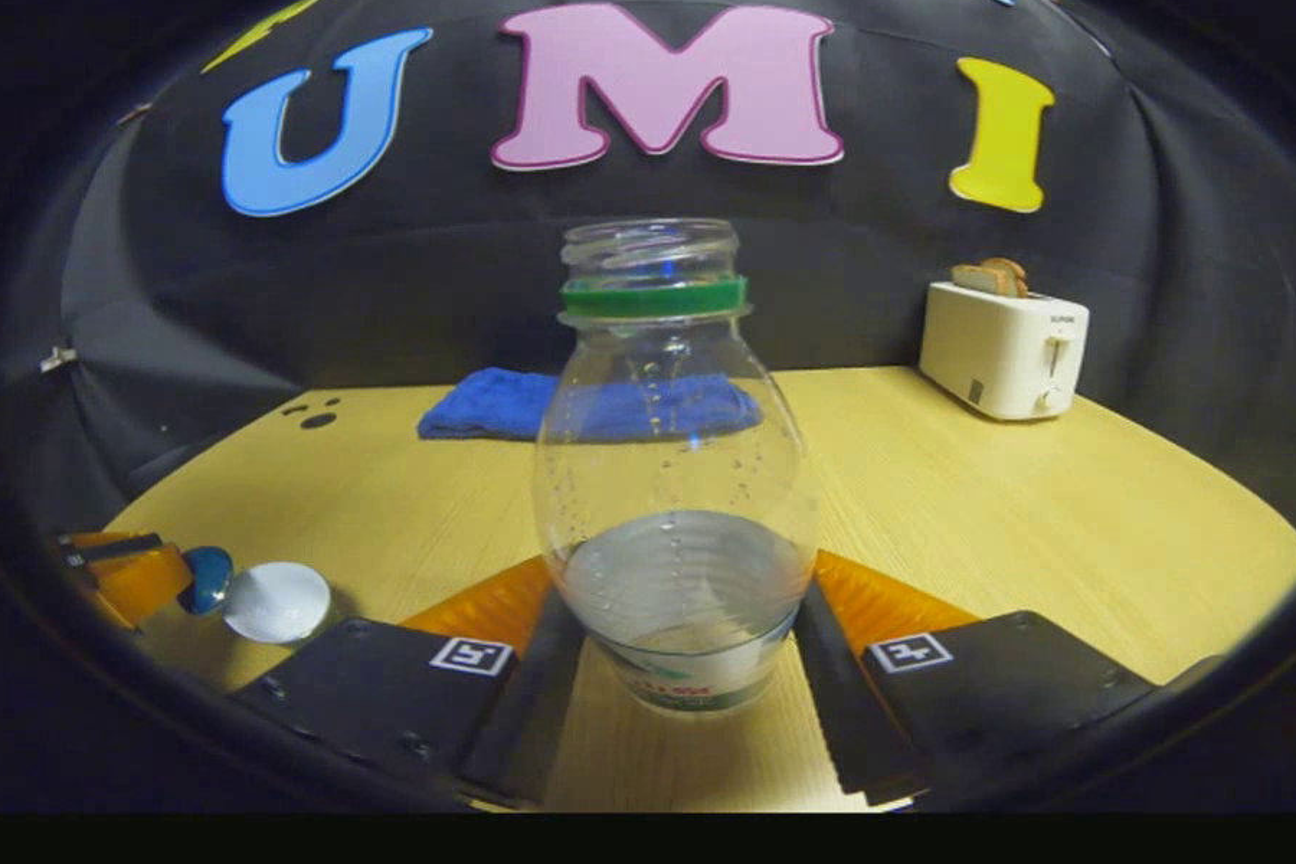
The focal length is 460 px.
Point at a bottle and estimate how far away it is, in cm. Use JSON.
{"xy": [673, 464], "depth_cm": 8.3}
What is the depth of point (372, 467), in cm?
40.4
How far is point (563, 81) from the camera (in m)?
0.379
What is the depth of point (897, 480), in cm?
34.0
